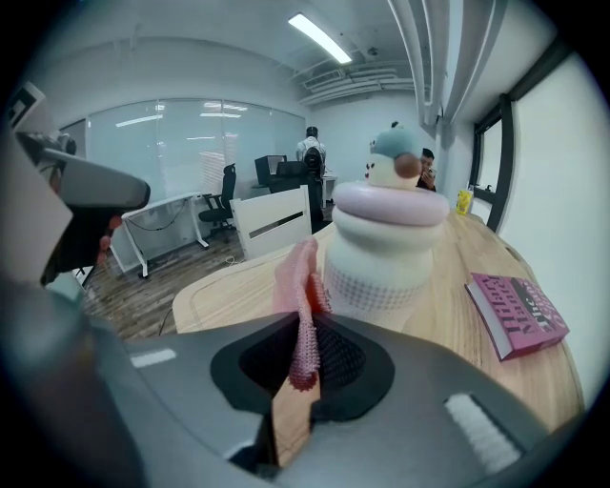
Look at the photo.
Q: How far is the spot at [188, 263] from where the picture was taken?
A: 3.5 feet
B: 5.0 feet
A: B: 5.0 feet
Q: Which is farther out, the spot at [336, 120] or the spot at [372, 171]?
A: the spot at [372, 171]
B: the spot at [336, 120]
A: B: the spot at [336, 120]
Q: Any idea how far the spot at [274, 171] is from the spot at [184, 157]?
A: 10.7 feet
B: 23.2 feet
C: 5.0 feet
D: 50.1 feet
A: C: 5.0 feet
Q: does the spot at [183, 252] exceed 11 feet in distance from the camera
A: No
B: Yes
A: A: No
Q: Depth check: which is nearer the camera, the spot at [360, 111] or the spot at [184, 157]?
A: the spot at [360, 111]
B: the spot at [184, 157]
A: B: the spot at [184, 157]
